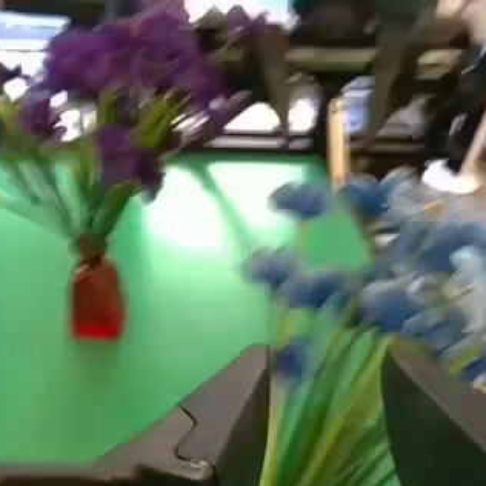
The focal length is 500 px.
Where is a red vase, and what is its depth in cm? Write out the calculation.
Pixel: (97, 292)
Opposite edges: (71, 288), (120, 288)
Size in the image = 120 - 71 = 49 px
Physical size ≈ 4.7 cm
Distance = focal length · physical size / size in the image = 500 · 4.7 / 49 = 48.0 cm
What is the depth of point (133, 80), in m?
0.301
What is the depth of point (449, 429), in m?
0.073
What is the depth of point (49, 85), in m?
0.297
